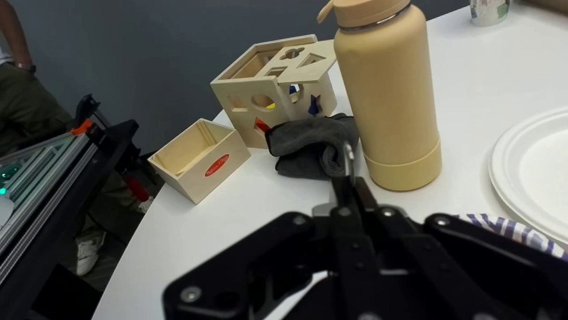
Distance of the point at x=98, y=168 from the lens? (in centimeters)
Close to 57.7 cm.
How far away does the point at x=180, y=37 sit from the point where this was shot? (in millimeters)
Roughly 1491 mm.
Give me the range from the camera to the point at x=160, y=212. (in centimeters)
Its depth is about 57.3 cm.
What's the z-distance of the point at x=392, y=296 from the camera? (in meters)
It's 0.082 m away.
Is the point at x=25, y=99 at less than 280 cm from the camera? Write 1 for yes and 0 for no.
1
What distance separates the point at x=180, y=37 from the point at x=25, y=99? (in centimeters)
~70.1 cm
